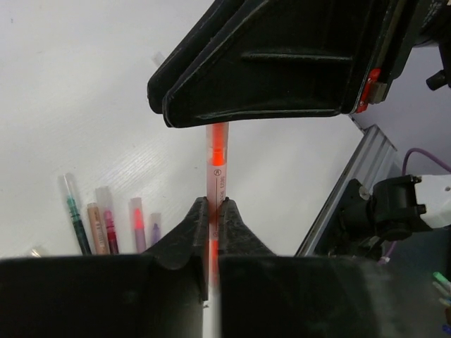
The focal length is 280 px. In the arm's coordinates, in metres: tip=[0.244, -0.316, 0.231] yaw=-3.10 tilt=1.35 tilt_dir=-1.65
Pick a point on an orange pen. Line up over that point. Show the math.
Orange pen: pixel (216, 132)
Spot straight below the gripper: (137, 255)
Error right in the image ≈ -0.018 m (as if seen from straight overhead; perspective puts the point's pixel right of the landing spot)
Error up in the image ≈ 0.018 m
Image right, in the arm's axes = (cos(yaw), sin(yaw)) = (cos(-3.10), sin(-3.10)) = (-0.999, -0.042)
Image up, in the arm's axes = (-sin(yaw), cos(yaw)) = (0.042, -0.999)
Move = error right × image right + error up × image up = -0.018 × (-0.999, -0.042) + 0.018 × (0.042, -0.999) = (0.019, -0.017) m
Goal = tip + move = (0.244, -0.316) + (0.019, -0.017) = (0.263, -0.333) m
Length of the move = √(0.019² + (-0.017)²) = 0.025 m
Lined up before the move (within 0.02 m)? 0.025 ≥ 0.02, so no
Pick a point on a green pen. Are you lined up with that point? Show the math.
Green pen: pixel (66, 182)
Spot straight below the gripper: (137, 255)
Error right in the image ≈ -0.089 m
Error up in the image ≈ 0.074 m
Image right, in the arm's axes = (cos(yaw), sin(yaw)) = (cos(-3.10), sin(-3.10)) = (-0.999, -0.042)
Image up, in the arm's axes = (-sin(yaw), cos(yaw)) = (0.042, -0.999)
Move = error right × image right + error up × image up = -0.089 × (-0.999, -0.042) + 0.074 × (0.042, -0.999) = (0.092, -0.070) m
Goal = tip + move = (0.244, -0.316) + (0.092, -0.070) = (0.336, -0.386) m
Length of the move = √(0.092² + (-0.070)²) = 0.116 m
Lined up (within 0.02 m)? 0.116 ≥ 0.02, so no
